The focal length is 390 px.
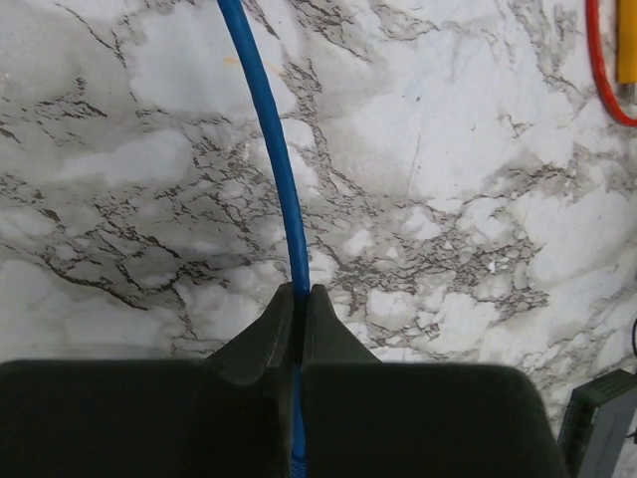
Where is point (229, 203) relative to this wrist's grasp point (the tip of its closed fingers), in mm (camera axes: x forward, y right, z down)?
(3, -29, -34)

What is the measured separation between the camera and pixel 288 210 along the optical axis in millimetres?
124

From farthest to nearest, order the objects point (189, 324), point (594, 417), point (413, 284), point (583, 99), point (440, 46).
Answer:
point (594, 417), point (583, 99), point (413, 284), point (440, 46), point (189, 324)

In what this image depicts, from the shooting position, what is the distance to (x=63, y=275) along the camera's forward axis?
130 mm

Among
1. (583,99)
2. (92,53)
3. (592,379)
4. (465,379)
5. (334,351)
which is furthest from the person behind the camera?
(592,379)

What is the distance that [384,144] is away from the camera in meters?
0.182

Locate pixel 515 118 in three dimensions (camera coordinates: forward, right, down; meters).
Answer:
(0.224, 0.112, -0.073)

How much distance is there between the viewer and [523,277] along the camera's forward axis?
0.903 feet

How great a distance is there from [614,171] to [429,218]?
197 millimetres

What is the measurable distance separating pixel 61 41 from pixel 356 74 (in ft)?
0.347

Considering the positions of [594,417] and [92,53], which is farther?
[594,417]

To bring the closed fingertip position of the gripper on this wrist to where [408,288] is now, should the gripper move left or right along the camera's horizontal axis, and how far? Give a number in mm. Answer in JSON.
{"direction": "right", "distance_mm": 55}

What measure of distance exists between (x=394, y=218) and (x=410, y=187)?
0.058 ft

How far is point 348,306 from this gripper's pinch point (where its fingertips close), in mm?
55

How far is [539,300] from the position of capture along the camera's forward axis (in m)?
0.296

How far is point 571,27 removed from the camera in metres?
0.228

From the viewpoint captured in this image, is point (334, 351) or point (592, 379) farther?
point (592, 379)

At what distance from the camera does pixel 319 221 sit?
0.176m

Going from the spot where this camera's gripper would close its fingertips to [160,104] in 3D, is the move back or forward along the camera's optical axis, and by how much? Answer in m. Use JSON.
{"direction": "back", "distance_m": 0.018}

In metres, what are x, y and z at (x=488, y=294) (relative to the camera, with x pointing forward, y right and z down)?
(0.258, 0.111, 0.034)

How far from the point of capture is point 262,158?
15.4 centimetres

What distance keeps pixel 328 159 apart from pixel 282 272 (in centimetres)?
5.3

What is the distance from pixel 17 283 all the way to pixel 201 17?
106 millimetres

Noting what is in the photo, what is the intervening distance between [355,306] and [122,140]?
129 mm

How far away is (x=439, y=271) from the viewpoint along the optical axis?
0.227 m

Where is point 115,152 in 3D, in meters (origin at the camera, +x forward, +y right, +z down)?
(0.128, -0.068, -0.030)

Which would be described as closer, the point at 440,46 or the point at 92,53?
the point at 92,53
